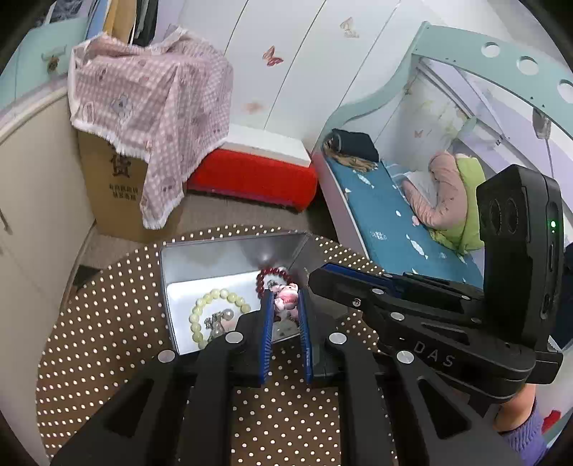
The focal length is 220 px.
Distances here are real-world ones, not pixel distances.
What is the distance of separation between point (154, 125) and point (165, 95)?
0.099m

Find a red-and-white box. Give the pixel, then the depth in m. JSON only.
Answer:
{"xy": [258, 172], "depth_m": 1.199}

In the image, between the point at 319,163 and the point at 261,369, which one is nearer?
the point at 261,369

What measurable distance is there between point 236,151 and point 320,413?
118.6cm

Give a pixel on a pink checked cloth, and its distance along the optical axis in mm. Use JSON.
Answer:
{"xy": [150, 108], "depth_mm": 466}

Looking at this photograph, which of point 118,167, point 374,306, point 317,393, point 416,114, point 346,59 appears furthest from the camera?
point 416,114

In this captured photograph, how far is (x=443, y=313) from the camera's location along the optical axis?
8.8 cm

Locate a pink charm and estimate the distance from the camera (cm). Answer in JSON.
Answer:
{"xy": [287, 299], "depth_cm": 12.5}

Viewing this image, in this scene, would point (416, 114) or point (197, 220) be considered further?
point (416, 114)

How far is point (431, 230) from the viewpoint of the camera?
1.182m

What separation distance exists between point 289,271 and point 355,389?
0.206m

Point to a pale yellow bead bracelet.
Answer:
[215, 308]

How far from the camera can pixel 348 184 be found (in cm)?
113.3

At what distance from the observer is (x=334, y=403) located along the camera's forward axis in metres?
0.178

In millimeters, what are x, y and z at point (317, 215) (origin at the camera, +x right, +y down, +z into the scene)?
(212, -175, 1567)

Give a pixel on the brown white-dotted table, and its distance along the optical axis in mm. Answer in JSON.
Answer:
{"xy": [107, 323], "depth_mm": 149}

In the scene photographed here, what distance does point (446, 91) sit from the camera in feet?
3.443

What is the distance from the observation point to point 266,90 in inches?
44.07

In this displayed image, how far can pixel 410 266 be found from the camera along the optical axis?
0.875 m

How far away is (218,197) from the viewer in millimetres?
1341

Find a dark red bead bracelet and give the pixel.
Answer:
(274, 271)

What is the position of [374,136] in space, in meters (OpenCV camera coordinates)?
(0.643, -0.768, 1.415)

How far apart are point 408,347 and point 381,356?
1.6 centimetres
